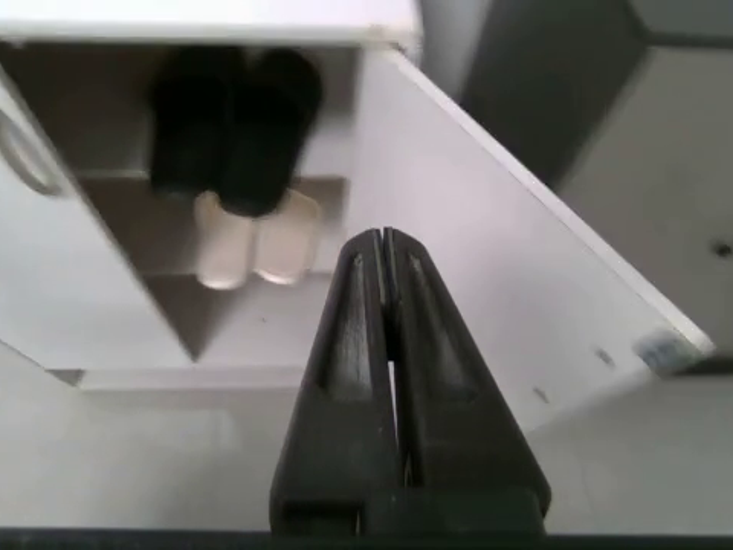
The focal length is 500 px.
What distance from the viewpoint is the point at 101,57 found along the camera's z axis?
1.783ft

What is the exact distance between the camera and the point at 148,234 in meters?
0.713

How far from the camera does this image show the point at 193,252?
0.729m

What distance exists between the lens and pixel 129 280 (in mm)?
629

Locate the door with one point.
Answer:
[503, 275]

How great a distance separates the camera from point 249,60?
555 millimetres
